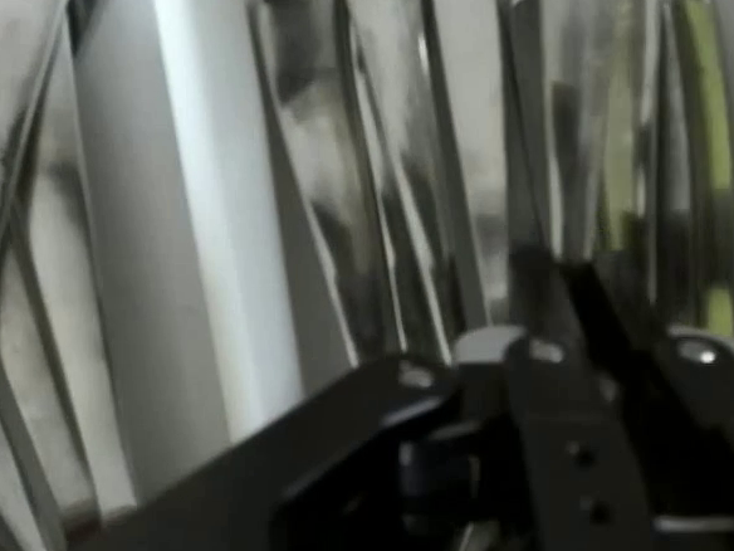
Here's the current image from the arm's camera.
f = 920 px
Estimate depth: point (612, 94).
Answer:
Roughly 17.2 cm.
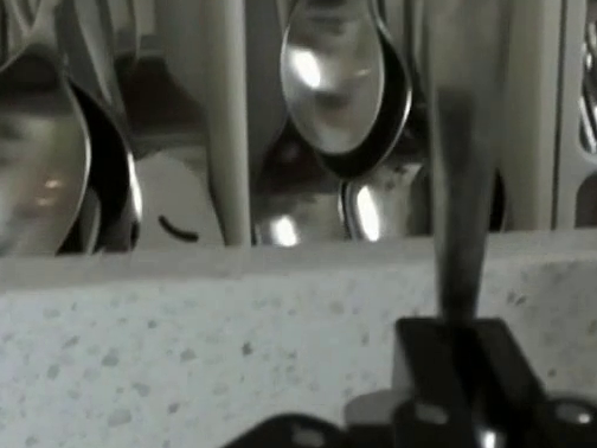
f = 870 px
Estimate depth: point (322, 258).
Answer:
Roughly 22.1 cm.
